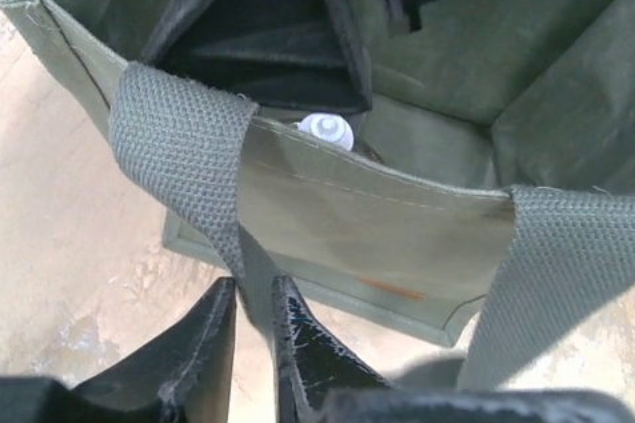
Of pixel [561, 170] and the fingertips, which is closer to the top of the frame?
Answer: pixel [561, 170]
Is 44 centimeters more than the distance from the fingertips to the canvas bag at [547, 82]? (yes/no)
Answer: yes
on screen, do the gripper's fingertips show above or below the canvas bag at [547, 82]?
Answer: below
